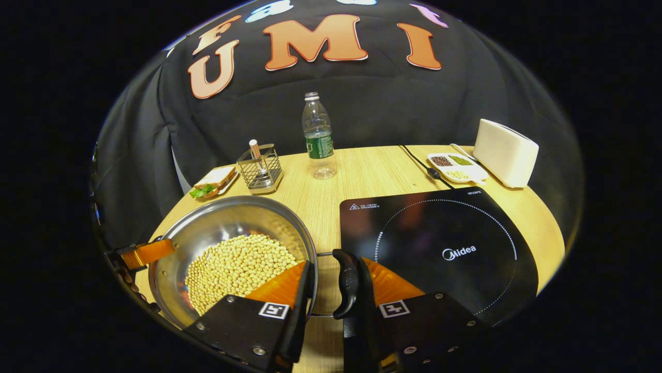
Operator: Estimate, in the real 3D scene, the distance from point [403, 171] to point [402, 127]. In millimetres, please. A rough figure will do.
Robot: 313 millimeters
Operator: Give me the depth of point [244, 96]. In millimetres, please. A rough figure will do.
Robot: 490 millimeters
Operator: How far from the camera would you say point [205, 243] is in millimetres? A rough figure will do.
Robot: 222 millimeters
Operator: Which object lies further away from the lens, point [309, 291] or point [347, 104]?
Robot: point [347, 104]
Operator: Camera-to-point [371, 80] range in millimetres? A rough figure will do.
Robot: 477 millimeters
Operator: Work out how far point [403, 171] is from the camera's viewpoint. In millimetres, please. A rough figure will do.
Robot: 412 millimeters
Operator: Quick one: depth of point [402, 127] in millimetres? A rough figure will do.
Robot: 592 millimeters
